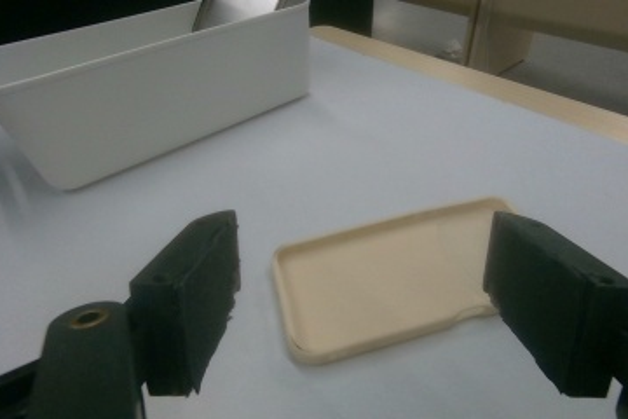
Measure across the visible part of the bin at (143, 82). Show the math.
Actual size ≈ 25.6 cm
Edges: (1, 125), (307, 55)
Size in pixels = √((307 - 1)² + (125 - 55)²) = 314 px
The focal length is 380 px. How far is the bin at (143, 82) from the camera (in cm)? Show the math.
Distance = focal length × actual size / size in pixels = 380 × 25.6 / 314 = 31.0 cm
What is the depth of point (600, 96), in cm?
172.8
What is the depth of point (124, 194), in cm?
30.7
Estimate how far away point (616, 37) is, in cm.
130.5
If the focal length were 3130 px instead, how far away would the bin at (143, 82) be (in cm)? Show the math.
Distance = focal length × actual size / size in pixels = 3130 × 25.6 / 314 = 255.2 cm
